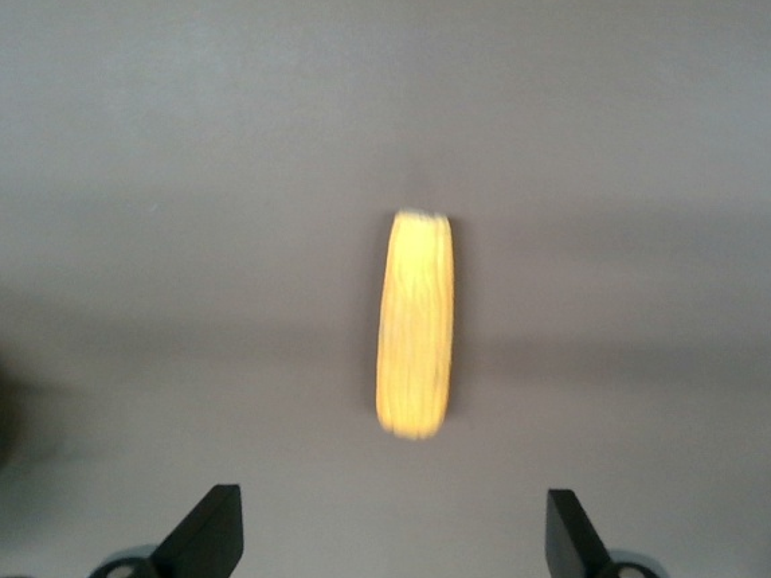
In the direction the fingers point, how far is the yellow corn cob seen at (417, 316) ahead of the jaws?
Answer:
17.4 centimeters or so.
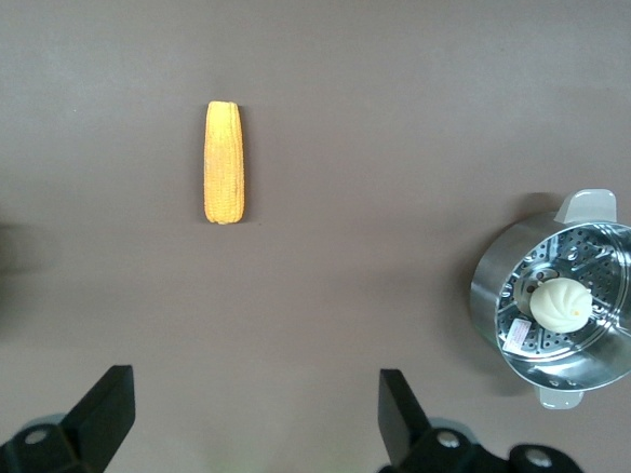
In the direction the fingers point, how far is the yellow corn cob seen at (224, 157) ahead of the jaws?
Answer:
36.8 centimeters or so.
